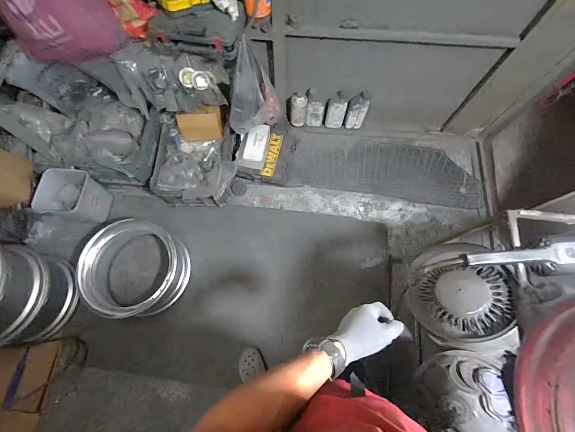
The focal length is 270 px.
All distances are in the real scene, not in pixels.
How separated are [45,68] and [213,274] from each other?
1.095m

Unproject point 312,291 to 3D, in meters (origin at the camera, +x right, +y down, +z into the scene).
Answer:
(0.120, 0.368, 1.317)

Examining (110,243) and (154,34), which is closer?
(154,34)

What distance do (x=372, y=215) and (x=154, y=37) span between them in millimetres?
1149

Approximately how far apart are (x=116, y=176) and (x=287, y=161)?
2.778 ft

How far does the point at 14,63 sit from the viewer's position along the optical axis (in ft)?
3.324

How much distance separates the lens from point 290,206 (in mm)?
1390

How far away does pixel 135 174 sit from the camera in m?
1.241

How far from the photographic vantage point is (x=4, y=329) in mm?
988

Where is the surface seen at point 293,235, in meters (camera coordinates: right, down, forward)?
(0.029, 0.100, 1.366)

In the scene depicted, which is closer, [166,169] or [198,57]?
[198,57]

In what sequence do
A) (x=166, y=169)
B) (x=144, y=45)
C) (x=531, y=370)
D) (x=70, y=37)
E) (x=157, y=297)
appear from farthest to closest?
1. (x=166, y=169)
2. (x=157, y=297)
3. (x=144, y=45)
4. (x=70, y=37)
5. (x=531, y=370)

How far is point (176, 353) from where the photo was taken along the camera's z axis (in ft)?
4.026

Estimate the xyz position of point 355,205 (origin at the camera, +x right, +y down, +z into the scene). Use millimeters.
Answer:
(350, -53, 1389)

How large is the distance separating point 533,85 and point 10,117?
2.135 metres

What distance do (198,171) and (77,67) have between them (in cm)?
60.4

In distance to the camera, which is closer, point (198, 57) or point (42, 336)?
point (198, 57)

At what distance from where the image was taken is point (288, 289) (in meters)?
1.336

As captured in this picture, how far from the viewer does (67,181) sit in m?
1.179

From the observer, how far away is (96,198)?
49.89 inches

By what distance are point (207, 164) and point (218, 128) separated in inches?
7.25

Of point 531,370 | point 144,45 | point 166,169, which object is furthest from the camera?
point 166,169

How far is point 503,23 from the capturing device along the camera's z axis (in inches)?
37.99
